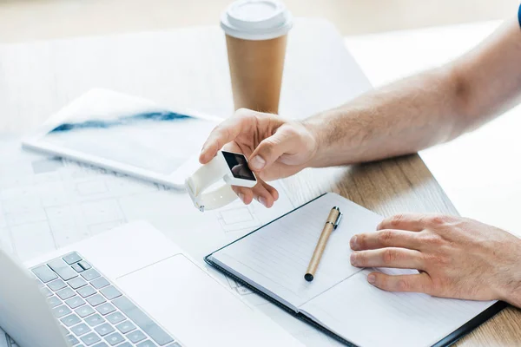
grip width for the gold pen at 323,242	1.0 cm
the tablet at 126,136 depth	136.7 cm
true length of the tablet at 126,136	22.6 cm
